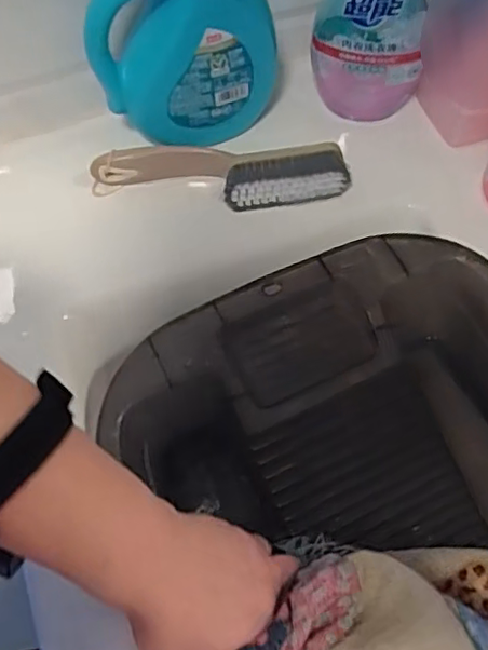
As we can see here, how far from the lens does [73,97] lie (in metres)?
0.581

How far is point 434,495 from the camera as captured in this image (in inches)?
22.68

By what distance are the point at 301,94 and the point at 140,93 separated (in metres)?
0.194

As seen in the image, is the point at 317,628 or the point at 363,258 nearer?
the point at 317,628

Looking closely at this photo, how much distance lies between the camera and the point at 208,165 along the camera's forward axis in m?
0.558

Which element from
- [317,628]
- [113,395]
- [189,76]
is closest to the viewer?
[317,628]

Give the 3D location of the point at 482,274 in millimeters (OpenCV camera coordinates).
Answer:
(185, -40, 493)

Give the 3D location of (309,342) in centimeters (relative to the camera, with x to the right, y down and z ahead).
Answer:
(5.0, 1.3, 49.4)

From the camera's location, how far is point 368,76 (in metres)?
0.558

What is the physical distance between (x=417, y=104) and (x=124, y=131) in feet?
0.923

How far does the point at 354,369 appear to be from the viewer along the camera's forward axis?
1.590 ft

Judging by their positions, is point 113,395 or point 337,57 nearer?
point 113,395

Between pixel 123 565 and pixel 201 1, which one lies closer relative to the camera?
pixel 123 565

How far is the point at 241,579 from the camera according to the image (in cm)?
34.8

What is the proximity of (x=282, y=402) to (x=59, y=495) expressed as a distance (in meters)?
0.216

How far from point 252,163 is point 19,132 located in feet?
0.720

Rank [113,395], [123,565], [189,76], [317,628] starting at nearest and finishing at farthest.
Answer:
[123,565] → [317,628] → [113,395] → [189,76]

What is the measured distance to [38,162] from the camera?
1.937ft

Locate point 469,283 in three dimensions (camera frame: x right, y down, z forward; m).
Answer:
(0.174, -0.033, 0.491)

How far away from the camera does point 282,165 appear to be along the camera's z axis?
53.6 cm

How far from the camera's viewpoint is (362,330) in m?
0.495

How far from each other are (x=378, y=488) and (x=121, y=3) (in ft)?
1.475

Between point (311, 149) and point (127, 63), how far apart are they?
16.5 centimetres
